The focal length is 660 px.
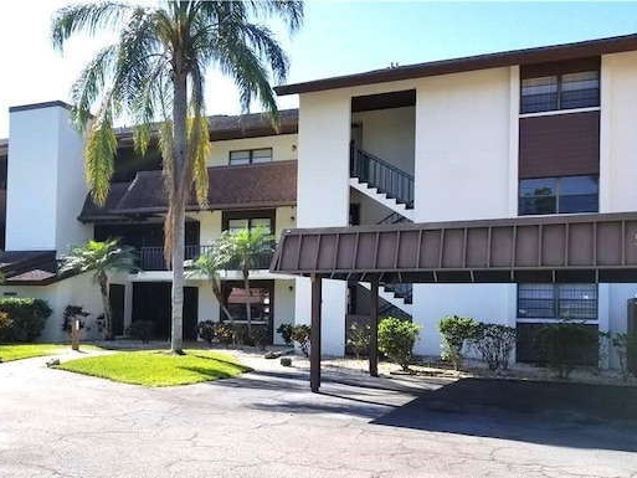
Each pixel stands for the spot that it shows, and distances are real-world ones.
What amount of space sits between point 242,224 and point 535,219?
634 inches

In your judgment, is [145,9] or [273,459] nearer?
[273,459]

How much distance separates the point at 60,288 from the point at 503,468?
21.0 meters

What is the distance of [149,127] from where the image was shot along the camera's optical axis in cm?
1910

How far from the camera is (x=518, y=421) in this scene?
34.9 ft

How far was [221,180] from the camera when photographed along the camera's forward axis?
2500cm

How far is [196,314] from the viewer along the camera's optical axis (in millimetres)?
26753

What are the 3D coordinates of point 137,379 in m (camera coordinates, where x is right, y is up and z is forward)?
(-3.95, -3.06, 14.23)

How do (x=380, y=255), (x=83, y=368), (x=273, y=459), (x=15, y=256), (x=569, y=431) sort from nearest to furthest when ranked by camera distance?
(x=273, y=459), (x=569, y=431), (x=380, y=255), (x=83, y=368), (x=15, y=256)

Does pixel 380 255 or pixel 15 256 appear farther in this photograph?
pixel 15 256

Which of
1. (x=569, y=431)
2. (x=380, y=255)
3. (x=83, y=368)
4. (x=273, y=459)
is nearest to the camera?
(x=273, y=459)

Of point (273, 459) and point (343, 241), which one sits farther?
point (343, 241)

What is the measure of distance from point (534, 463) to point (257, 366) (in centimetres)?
1038

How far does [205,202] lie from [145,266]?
22.0ft

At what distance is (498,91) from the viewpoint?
750 inches

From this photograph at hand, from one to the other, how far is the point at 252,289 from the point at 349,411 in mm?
14620

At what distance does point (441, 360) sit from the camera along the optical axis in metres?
18.3

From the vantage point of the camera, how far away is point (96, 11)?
1797cm

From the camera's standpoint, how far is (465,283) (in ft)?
58.8

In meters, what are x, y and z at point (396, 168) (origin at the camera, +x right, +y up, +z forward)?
(2.64, 2.39, 22.14)

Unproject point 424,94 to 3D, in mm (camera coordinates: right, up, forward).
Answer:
(3203, 4373, 19932)

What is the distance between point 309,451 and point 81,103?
1339 centimetres

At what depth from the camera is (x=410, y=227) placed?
1239 cm
